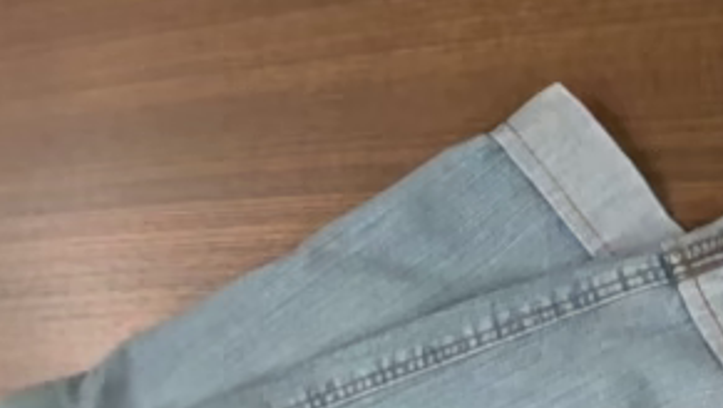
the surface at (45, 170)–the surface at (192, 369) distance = 135mm
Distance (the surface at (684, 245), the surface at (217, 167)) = 206mm
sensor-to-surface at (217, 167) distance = 378mm
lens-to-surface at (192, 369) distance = 357mm
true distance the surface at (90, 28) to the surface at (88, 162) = 76mm
